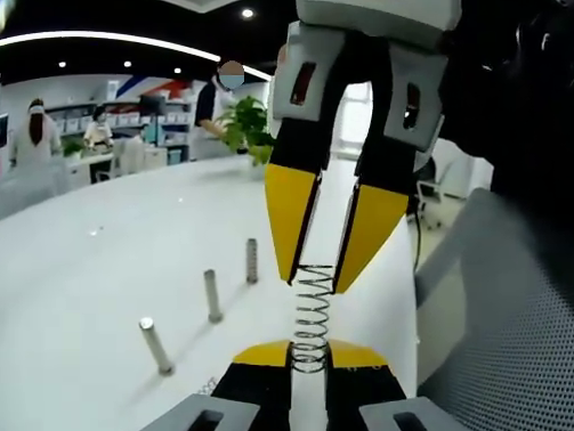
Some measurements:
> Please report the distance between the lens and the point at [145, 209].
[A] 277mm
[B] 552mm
[B] 552mm
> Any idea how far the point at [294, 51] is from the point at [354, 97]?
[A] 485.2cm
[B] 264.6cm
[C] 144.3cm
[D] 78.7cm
[A] 485.2cm
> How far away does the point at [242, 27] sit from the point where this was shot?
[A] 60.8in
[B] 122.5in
[B] 122.5in
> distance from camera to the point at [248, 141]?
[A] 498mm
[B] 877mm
[B] 877mm
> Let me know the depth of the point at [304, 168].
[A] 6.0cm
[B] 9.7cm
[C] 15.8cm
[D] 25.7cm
[B] 9.7cm
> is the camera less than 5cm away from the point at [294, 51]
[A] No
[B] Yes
[A] No
